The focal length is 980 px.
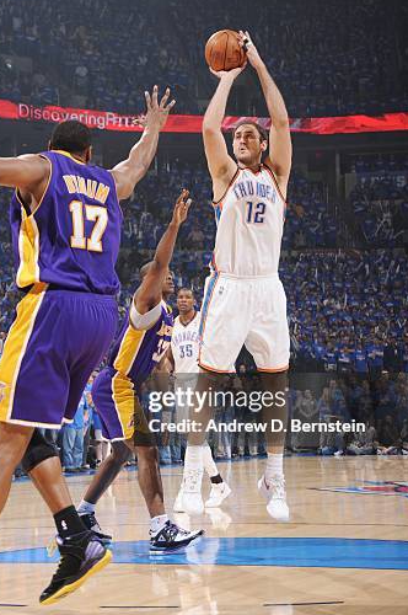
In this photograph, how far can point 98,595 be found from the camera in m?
4.94

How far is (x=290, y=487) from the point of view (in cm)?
1136

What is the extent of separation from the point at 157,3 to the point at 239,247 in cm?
2844

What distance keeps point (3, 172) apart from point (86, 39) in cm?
2753

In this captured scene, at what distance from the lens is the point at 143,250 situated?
26141 mm

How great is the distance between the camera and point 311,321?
77.3 ft

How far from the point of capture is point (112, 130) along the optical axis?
1115 inches

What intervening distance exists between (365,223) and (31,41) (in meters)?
11.2

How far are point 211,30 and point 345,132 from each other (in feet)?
20.2

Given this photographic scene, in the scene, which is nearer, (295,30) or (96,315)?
(96,315)

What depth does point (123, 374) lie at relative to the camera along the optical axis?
22.1 ft

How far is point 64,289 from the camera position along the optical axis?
414 centimetres

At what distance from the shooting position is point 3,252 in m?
24.2

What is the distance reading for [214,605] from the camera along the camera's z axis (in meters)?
4.60

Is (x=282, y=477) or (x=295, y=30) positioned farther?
(x=295, y=30)

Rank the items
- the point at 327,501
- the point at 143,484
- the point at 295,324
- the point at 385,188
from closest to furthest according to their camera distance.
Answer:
the point at 143,484 → the point at 327,501 → the point at 295,324 → the point at 385,188

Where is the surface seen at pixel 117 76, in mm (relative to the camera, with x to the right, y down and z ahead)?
(-2638, -7015, 29593)

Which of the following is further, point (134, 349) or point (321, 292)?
point (321, 292)

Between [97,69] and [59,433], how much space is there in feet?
59.3

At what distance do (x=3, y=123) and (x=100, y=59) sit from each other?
4.70 metres

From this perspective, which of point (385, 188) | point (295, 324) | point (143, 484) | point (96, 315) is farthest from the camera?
point (385, 188)

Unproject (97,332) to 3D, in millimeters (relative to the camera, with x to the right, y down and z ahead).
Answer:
(-459, 109, 4225)

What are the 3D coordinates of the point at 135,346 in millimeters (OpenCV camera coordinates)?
(-467, 265, 6702)
